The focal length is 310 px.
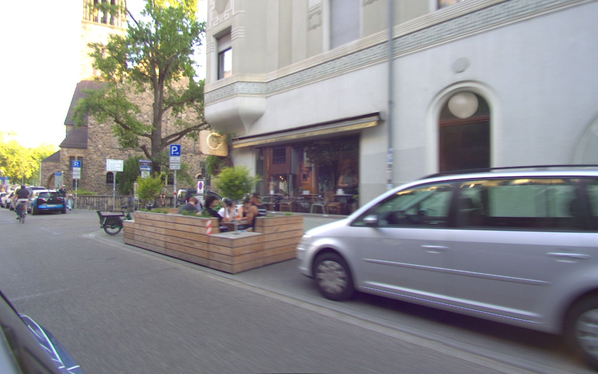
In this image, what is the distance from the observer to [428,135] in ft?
23.6

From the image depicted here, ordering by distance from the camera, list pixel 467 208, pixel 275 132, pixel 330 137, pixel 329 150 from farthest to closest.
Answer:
pixel 329 150, pixel 275 132, pixel 330 137, pixel 467 208

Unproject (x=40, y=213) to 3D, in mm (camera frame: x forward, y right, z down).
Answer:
(19863, -16202, 1721)

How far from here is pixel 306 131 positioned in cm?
920

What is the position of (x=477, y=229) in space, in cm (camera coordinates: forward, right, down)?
(295, 174, 40)

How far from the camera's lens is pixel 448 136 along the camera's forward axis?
723 cm

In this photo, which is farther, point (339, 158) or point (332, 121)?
point (339, 158)

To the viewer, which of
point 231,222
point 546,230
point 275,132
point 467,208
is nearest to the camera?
point 546,230

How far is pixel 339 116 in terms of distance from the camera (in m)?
8.83

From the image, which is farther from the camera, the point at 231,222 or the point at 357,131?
the point at 357,131

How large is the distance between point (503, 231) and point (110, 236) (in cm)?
1079

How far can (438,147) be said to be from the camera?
7.25 meters

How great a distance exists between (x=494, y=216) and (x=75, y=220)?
19856 millimetres

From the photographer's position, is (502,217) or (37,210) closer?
(502,217)

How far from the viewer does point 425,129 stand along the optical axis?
7.21 m

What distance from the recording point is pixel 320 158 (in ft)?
56.9

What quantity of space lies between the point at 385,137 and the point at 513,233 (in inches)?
211

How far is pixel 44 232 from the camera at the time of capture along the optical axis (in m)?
11.3

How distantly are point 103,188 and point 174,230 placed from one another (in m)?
36.8

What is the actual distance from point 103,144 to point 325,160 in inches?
1265

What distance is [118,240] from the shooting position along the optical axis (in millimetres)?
9307

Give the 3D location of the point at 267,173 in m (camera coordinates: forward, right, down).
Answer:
(11.60, -1.02, -0.46)

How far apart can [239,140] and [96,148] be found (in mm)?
33475
